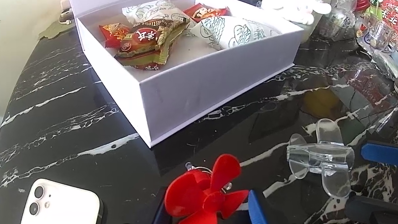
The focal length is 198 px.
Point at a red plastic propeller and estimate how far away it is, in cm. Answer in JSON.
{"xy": [205, 201], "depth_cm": 10.0}
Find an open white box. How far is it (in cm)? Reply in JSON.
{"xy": [197, 87], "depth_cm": 14.5}
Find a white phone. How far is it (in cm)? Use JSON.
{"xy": [53, 222], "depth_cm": 9.5}
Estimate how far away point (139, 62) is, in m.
0.188
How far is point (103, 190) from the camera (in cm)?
12.5
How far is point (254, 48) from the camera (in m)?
0.160
